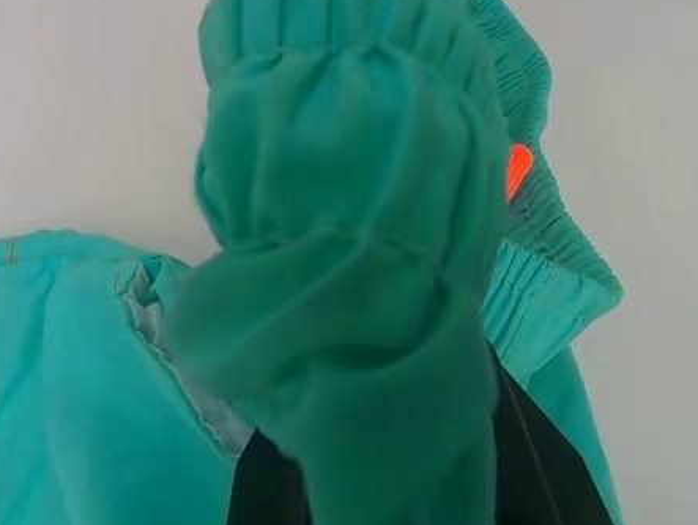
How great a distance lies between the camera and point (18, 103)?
286 mm

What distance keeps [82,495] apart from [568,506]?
0.602ft

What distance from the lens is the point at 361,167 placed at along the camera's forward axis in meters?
0.061

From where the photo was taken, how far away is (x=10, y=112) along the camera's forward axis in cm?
28.6

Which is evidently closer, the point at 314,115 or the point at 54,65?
the point at 314,115

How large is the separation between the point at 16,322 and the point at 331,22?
8.78 inches

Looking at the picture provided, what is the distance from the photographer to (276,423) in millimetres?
64

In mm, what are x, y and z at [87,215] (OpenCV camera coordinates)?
(-108, -19, 253)

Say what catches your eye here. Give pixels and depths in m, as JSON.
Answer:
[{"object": "gathered waistband", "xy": [341, 10], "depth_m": 0.069}]

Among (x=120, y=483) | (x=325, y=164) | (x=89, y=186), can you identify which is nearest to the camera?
(x=325, y=164)

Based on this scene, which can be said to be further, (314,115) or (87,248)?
(87,248)

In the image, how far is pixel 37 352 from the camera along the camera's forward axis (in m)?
0.239

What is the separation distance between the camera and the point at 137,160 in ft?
0.824

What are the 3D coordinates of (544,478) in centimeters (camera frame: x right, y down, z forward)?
(2.1, 2.3, 6.5)

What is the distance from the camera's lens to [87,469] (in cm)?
20.1

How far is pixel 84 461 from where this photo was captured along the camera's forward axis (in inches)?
7.99

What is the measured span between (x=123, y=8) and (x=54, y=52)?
4.1 cm
